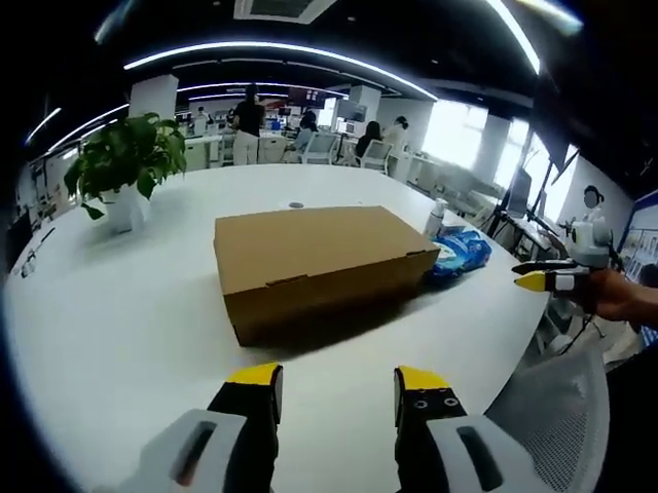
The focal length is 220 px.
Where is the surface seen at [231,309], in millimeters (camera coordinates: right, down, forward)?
(-97, 38, 178)

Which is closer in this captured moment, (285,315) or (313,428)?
(313,428)

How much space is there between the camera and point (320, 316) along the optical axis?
0.263m

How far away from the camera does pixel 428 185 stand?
4.006 meters

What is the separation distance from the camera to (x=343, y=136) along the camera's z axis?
3065 millimetres

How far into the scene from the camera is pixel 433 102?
11.659 ft

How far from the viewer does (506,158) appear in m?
2.861

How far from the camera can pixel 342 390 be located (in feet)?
0.665

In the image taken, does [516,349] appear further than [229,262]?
Yes

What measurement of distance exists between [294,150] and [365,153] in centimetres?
95.3

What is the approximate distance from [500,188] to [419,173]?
68.91 inches

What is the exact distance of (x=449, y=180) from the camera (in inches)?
147.94

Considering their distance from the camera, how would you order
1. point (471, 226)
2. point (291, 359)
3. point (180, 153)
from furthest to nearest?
point (471, 226) > point (180, 153) > point (291, 359)

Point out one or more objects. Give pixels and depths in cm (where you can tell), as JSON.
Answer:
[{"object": "potted green plant", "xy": [126, 164]}, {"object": "large round white table", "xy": [122, 307]}, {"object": "brown cardboard shoe box", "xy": [314, 267], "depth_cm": 21.4}]

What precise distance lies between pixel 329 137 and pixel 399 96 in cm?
366.4

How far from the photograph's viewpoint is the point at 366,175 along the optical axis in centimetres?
104.6

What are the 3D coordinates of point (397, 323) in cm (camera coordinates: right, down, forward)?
(8.3, 7.9, 29.3)

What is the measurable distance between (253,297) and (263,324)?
0.152 ft
